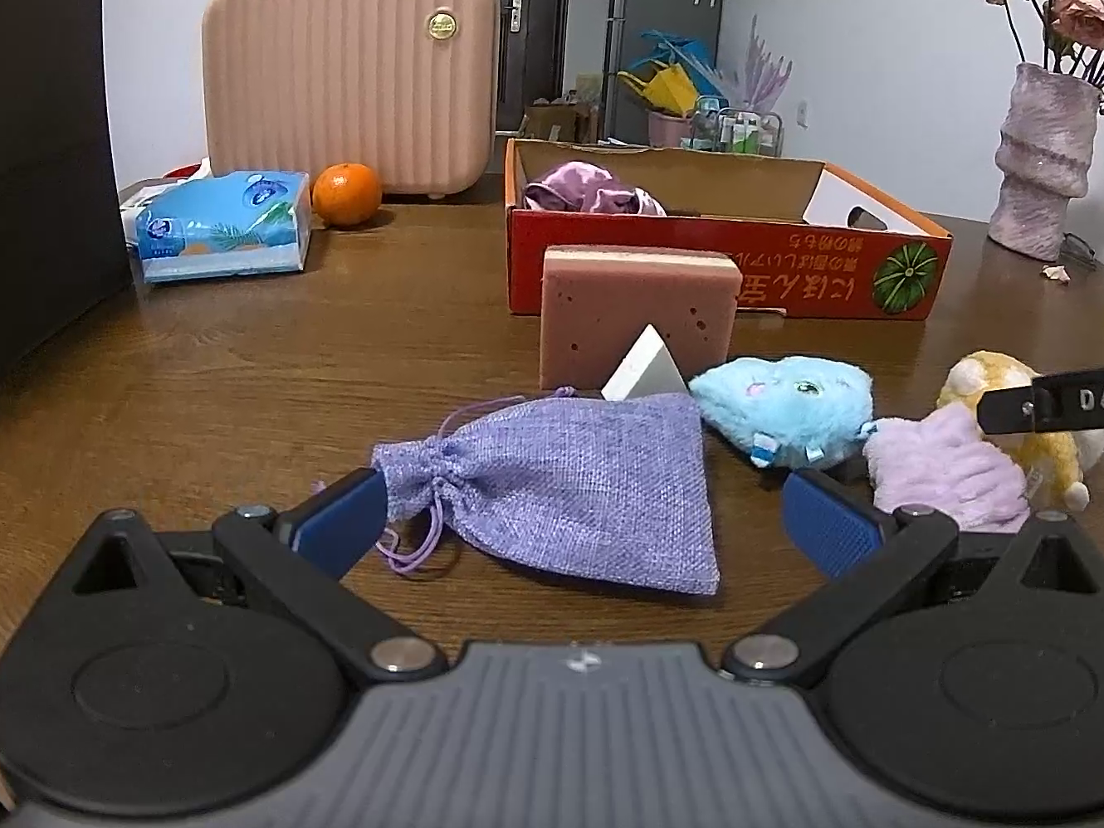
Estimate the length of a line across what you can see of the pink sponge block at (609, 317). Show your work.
Physical size ≈ 9.6 cm
Endpoints: (542, 316), (733, 321)
Size in pixels = √((733 - 542)² + (321 - 316)²) = 191 px
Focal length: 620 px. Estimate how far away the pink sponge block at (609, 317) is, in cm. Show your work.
Depth = focal length · physical size / size in pixels = 620 · 9.6 / 191 = 31.2 cm
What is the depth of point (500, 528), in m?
0.212
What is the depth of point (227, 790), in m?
0.034
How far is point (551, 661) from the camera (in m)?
0.058
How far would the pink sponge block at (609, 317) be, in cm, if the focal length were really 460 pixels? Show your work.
Depth = focal length · physical size / size in pixels = 460 · 9.6 / 191 = 23.1 cm
